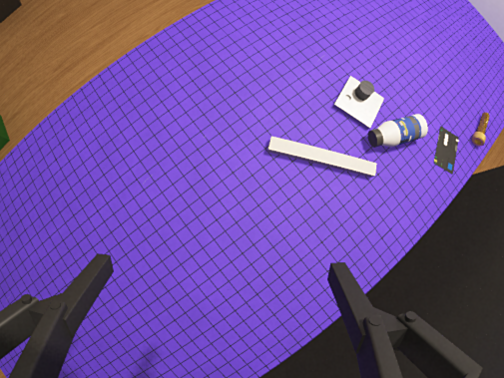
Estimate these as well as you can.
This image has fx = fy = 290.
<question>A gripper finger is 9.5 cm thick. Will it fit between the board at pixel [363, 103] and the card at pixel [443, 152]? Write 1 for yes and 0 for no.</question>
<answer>1</answer>
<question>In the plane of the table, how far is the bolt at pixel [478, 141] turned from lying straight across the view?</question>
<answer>about 53 deg</answer>
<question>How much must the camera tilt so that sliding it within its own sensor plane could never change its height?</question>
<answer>about 9 deg</answer>
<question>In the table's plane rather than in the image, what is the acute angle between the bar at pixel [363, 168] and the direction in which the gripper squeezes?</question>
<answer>about 11 deg</answer>
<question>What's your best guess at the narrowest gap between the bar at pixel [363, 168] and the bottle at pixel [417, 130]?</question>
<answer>about 2.6 cm</answer>
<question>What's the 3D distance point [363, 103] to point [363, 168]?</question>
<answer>about 12.1 cm</answer>
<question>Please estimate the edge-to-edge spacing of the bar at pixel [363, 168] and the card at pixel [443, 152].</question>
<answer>about 14.0 cm</answer>
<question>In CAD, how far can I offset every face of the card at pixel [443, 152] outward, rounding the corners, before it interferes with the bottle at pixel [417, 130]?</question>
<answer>about 4.9 cm</answer>
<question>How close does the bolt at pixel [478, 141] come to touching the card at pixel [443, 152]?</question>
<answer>about 3.7 cm</answer>
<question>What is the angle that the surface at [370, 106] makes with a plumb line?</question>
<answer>about 90 deg</answer>
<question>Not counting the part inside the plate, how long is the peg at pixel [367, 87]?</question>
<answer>about 2.5 cm</answer>
